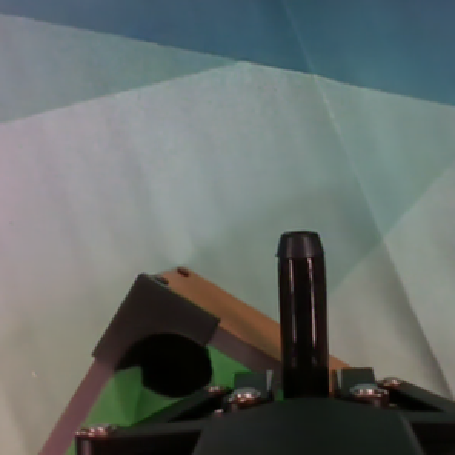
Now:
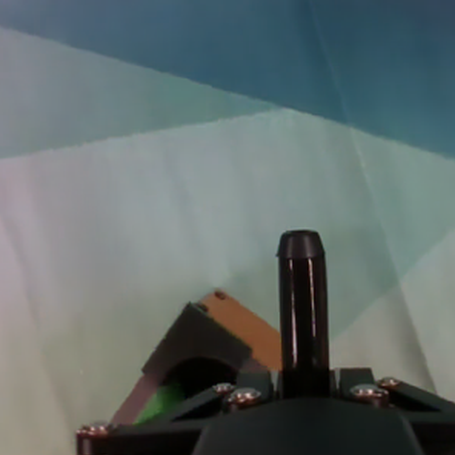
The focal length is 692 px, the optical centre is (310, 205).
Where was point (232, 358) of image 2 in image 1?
[197, 332]
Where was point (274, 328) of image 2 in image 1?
[248, 305]
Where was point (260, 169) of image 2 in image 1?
[218, 130]
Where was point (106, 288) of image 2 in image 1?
[57, 278]
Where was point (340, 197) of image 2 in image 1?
[309, 153]
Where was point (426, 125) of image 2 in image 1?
[397, 64]
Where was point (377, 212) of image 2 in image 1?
[352, 166]
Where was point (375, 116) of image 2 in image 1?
[341, 59]
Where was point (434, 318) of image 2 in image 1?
[425, 278]
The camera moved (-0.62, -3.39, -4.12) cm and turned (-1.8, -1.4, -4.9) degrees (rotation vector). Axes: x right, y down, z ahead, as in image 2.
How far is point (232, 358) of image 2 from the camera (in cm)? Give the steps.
Same point in image 1: (197, 332)
Lens distortion: small
Corrected for the turn = (197, 332) rotated by (1.8, 1.4, 4.9) degrees = (205, 300)
Disparity in y = 300 - 358 = -58 px
Pixels from centre = 300 - 205 = 95 px
Depth = (focal length × move down - pixels from centre × move ahead) / disparity = (692 × (-3.39) - 95 × (-4.12)) / (-58) = (-2345.88 - (-391.4)) / (-58) = -1954.48 / (-58) = 33.7 cm
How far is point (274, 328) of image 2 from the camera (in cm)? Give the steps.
Same point in image 1: (248, 305)
Lens distortion: small
Corrected for the turn = (248, 305) rotated by (1.8, 1.4, 4.9) degrees = (258, 278)
Disparity in y = 278 - 328 = -50 px
Pixels from centre = 278 - 205 = 73 px
Depth = (focal length × move down - pixels from centre × move ahead) / disparity = (692 × (-3.39) - 73 × (-4.12)) / (-50) = (-2345.88 - (-300.76)) / (-50) = -2045.12 / (-50) = 40.9 cm
